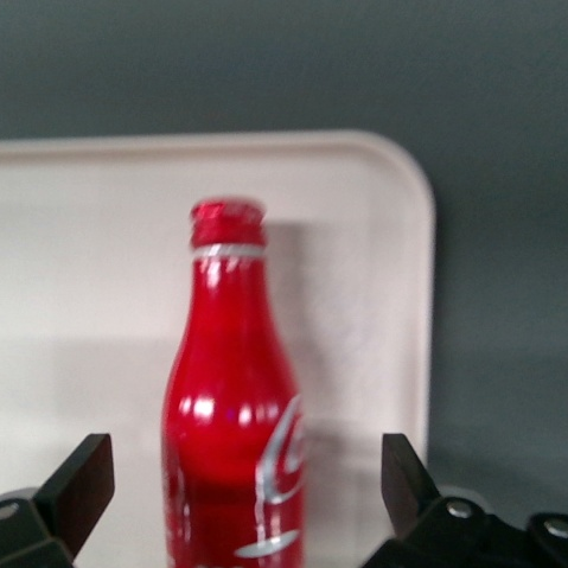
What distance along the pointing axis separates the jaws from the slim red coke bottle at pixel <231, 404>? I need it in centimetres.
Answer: 1.2 cm
